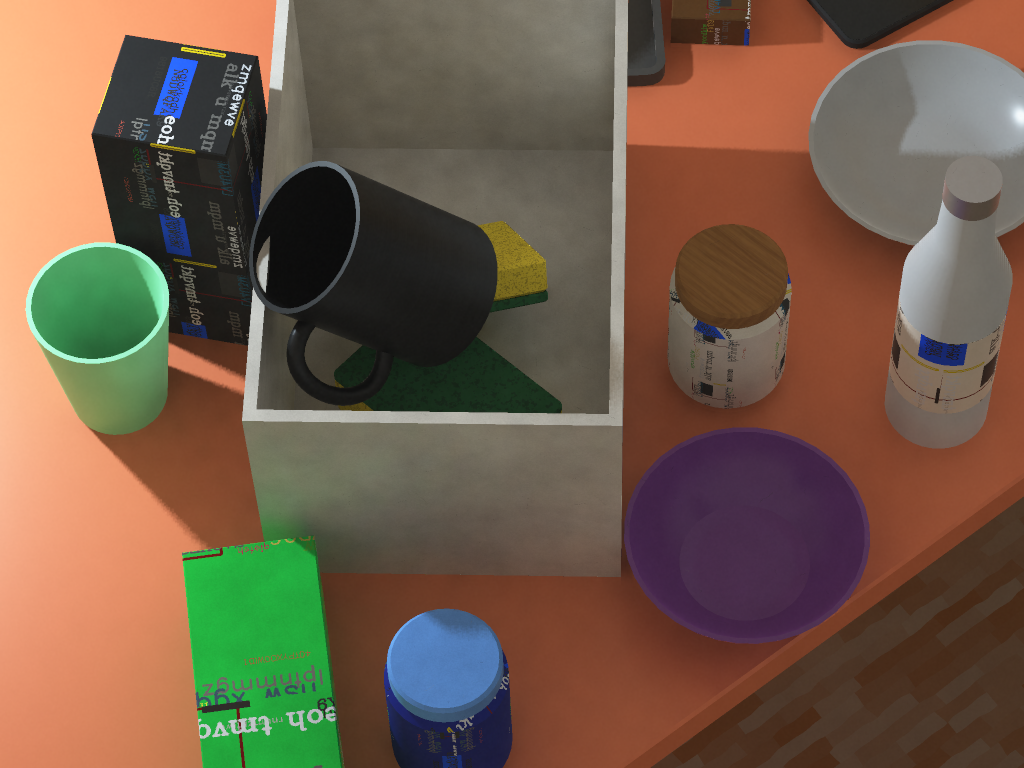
The distance of the bottle located at (951,314) from the box located at (187,174) is about 0.42 m.
The distance of the bowl located at (747,535) from the spot at pixel (218,170) is about 0.37 m.
The distance of the spot at pixel (719,43) from the spot at pixel (230,683) is about 0.55 m.
The distance of the spot at pixel (183,332) from the spot at pixel (385,595) is about 0.21 m.
